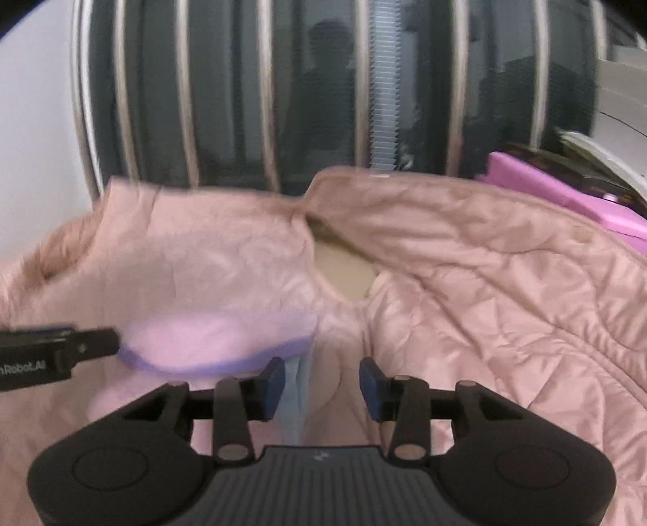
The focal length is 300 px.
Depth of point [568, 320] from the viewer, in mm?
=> Roughly 168mm
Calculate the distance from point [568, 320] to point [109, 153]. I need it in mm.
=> Roughly 738mm
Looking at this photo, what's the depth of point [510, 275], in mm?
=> Roughly 217mm
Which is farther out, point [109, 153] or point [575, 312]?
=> Point [109, 153]
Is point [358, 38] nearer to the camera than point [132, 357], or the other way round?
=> Point [132, 357]
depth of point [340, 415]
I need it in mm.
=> Roughly 151mm
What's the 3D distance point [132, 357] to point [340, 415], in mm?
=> Roughly 152mm
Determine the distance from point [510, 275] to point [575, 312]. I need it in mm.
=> Roughly 67mm
